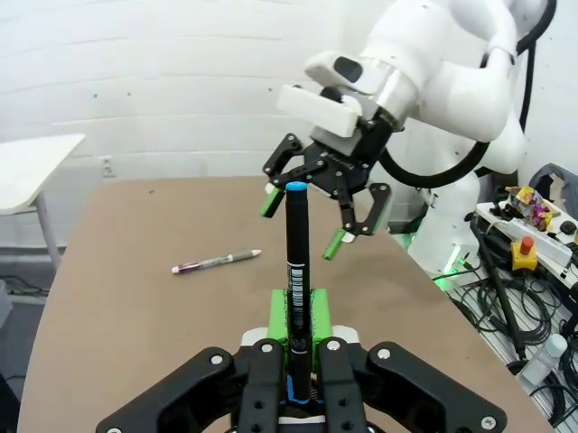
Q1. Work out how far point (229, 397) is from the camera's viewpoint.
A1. ~0.098m

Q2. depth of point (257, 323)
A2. ~0.389m

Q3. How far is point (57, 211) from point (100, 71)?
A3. ~0.754m

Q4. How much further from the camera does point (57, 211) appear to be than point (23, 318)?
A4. ~0.233m

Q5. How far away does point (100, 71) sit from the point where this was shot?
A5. ~1.166m

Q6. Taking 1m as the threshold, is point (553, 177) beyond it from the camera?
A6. yes

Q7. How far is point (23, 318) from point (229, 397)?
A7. ~1.729m

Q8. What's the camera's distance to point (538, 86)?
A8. ~1.775m

